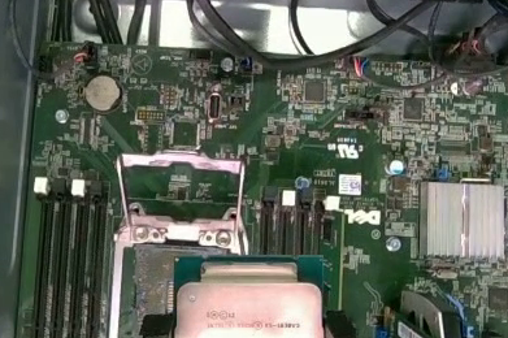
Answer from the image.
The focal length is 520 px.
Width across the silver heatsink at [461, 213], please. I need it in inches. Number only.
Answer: 1.8
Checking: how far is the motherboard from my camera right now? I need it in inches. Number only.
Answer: 11.7
